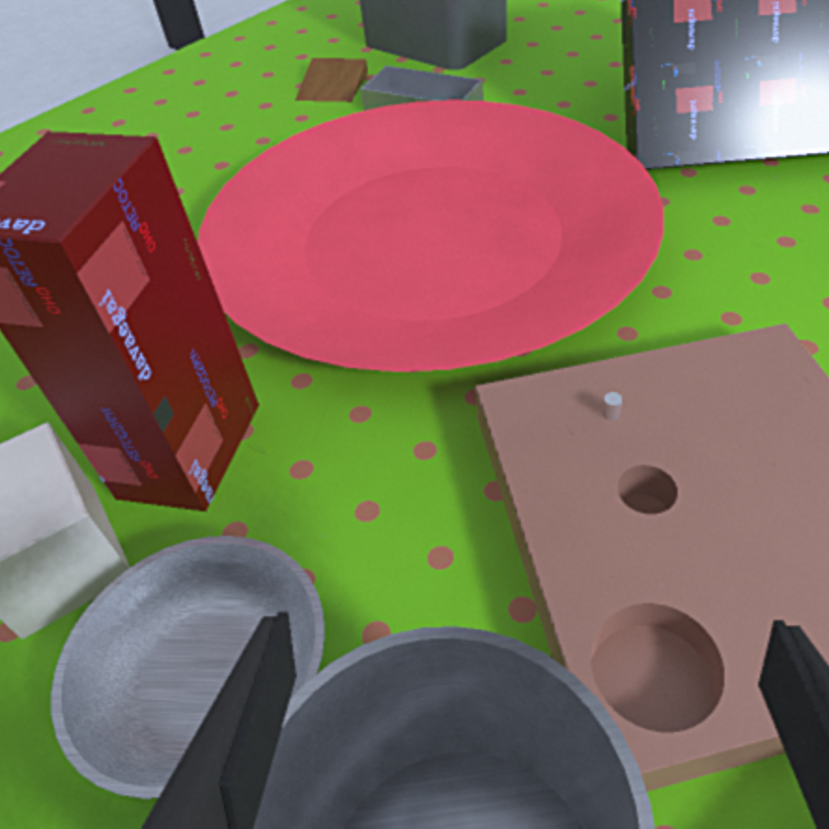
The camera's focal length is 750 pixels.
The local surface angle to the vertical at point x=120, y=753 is 44 degrees.
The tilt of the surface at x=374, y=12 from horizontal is 90 degrees.
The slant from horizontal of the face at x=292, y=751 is 90 degrees.
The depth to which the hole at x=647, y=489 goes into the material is 2 centimeters.
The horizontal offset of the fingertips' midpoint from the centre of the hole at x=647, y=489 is 12 centimeters.
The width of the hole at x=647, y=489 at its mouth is 2 centimeters.
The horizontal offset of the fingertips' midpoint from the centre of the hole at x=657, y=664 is 6 centimeters.
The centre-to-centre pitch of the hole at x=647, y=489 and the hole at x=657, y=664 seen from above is 7 centimeters.
